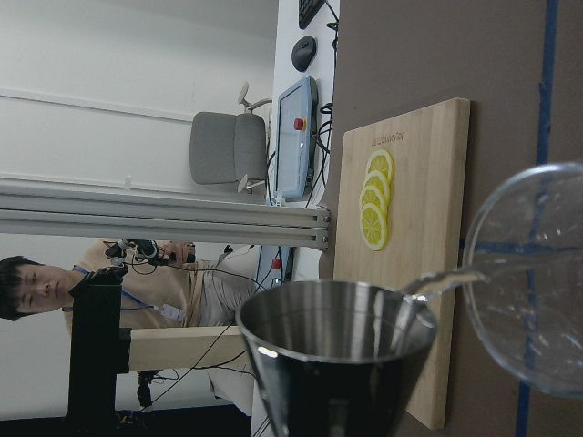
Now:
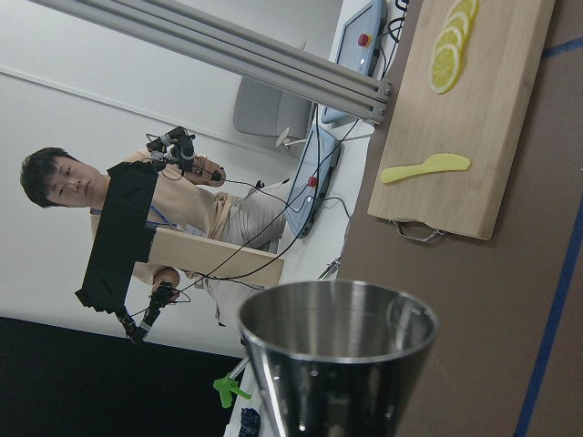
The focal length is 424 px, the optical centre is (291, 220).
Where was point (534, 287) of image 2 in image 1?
out of view
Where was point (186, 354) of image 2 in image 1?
[189, 414]
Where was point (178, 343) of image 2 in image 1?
[180, 404]
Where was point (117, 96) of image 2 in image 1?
[69, 173]
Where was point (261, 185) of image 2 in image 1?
[230, 250]
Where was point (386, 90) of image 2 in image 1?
[325, 217]
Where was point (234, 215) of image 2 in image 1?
[208, 283]
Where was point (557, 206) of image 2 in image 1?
[496, 419]
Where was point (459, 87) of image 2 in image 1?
[390, 252]
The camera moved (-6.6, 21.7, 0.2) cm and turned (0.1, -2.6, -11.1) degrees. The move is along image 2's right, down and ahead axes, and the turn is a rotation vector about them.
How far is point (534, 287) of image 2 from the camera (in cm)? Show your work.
In image 1: out of view, so can't triangulate
Depth by eye ≈ 35.7 cm
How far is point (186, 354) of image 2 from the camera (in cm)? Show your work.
In image 1: (189, 414)
Lens distortion: small
With the camera's turn undone = (189, 414) rotated by (-0.1, 2.6, 11.1) degrees = (174, 391)
Shift in y = 391 − 354 = 37 px
Pixels from centre = 391 − 220 = 171 px
Depth = (focal length × move down − pixels from centre × move ahead) / shift = (424 × 21.7 − 171 × 0.2) / 37 = (9200.8 − 34.2) / 37 = 9166.6 / 37 = 247.7 cm
